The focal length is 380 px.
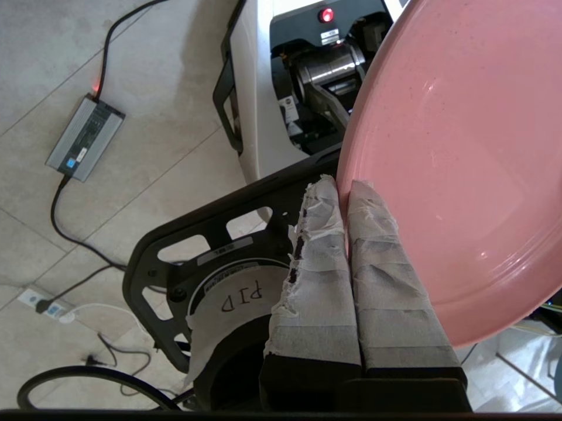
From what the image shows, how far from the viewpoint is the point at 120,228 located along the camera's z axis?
117.2 centimetres

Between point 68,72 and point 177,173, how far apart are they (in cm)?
35.7

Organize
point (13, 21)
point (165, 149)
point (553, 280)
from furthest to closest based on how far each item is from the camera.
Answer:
point (165, 149) > point (13, 21) > point (553, 280)

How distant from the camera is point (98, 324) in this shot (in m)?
1.310

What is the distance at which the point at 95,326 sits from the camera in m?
1.312

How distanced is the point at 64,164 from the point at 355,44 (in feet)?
2.551

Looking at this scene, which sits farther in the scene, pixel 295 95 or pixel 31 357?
pixel 31 357

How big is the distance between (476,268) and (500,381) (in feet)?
7.995

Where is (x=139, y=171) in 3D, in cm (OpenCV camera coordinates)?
(-39.6, -11.0, 110.4)

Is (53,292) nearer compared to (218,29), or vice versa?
(218,29)

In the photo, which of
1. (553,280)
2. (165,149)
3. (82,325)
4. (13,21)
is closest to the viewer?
(553,280)

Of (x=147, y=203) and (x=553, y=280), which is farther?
(x=147, y=203)

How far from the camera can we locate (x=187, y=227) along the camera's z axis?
0.276 metres

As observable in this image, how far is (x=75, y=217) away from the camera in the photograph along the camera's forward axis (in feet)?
3.692

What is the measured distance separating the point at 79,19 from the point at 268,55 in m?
0.464

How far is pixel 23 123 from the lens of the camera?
98.6 cm

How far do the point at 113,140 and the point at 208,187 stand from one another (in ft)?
0.933

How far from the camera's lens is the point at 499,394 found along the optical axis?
2.159m

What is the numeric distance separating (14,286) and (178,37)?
0.875m

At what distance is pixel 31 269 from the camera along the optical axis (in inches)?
45.98

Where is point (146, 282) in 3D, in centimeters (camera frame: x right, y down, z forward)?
(-9.9, 5.3, 28.9)

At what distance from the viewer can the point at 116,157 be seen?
1.073 m

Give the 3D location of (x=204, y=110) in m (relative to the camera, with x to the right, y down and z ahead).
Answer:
(-0.207, -0.275, 1.068)
